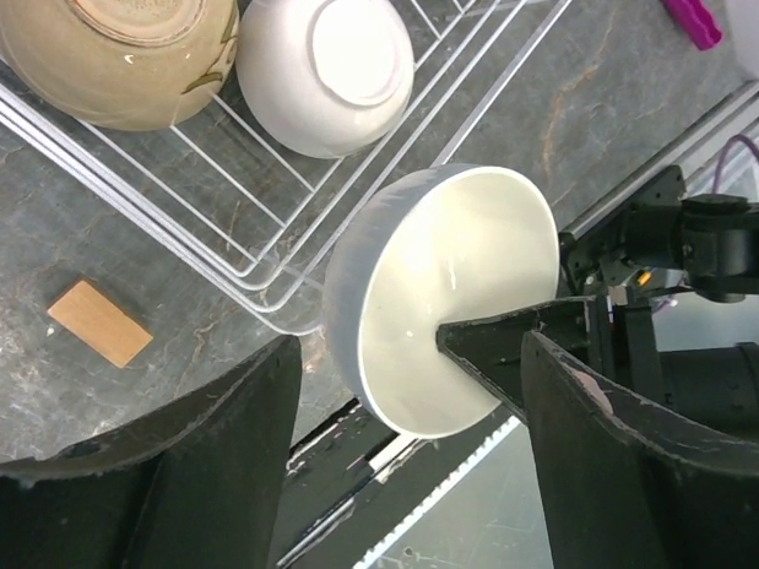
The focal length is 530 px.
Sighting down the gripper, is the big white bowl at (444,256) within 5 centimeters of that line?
No.
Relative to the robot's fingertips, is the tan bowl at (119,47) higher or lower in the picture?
Higher.
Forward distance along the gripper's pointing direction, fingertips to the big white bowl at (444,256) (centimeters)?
9.2 centimeters.
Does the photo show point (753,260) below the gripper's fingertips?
No.
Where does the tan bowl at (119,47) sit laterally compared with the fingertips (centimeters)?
Left by 12.4 centimeters.
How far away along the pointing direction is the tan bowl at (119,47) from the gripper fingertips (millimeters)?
140 millimeters.
